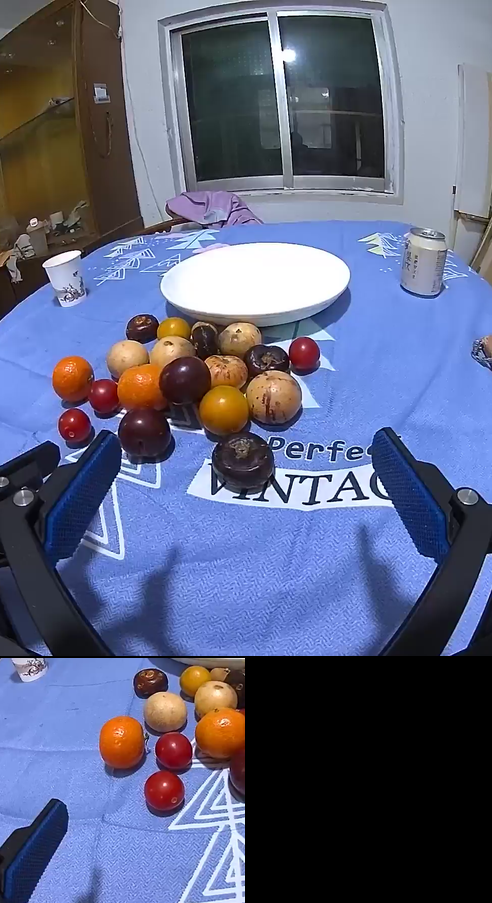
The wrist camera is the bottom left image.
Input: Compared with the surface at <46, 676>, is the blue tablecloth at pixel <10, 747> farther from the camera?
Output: no
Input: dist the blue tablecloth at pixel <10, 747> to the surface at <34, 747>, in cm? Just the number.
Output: 3.8
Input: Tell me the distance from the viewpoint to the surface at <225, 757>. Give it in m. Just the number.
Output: 0.198
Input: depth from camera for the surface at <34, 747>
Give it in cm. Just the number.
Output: 28.3
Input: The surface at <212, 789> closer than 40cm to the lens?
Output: yes
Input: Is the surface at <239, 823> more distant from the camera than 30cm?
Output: no
